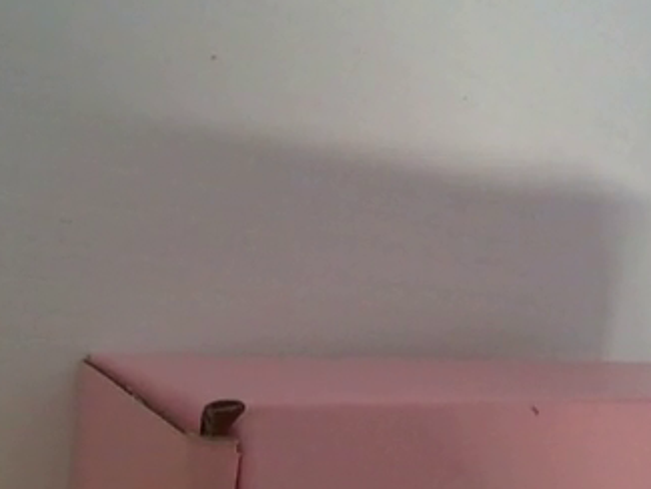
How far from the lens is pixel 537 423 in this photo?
0.311 ft

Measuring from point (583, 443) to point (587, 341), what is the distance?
114 millimetres

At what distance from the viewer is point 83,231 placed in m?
0.107

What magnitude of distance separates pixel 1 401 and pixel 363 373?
5.0 centimetres

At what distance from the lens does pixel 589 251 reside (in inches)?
7.88

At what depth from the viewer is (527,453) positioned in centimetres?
9.3

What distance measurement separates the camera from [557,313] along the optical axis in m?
0.193

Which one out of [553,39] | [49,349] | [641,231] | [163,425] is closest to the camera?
[163,425]

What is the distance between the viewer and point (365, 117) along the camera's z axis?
14.1 centimetres

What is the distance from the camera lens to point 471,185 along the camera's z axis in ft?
0.537

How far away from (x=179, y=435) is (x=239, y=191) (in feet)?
0.181

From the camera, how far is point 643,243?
8.63 inches

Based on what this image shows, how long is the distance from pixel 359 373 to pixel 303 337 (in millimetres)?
25

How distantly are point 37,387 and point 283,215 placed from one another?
4.8 centimetres

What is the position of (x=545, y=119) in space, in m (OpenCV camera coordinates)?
(0.049, -0.028, 0.179)

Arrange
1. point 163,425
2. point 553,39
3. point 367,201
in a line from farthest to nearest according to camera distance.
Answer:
1. point 553,39
2. point 367,201
3. point 163,425

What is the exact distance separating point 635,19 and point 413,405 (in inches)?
5.92

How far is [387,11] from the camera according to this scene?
0.141 metres

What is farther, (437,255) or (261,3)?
(437,255)

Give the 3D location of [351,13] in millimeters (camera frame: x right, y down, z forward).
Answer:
(4, -38, 136)

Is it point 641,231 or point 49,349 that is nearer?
point 49,349

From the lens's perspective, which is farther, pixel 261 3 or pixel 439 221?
pixel 439 221

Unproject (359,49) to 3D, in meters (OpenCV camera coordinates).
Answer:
(0.006, -0.033, 0.138)
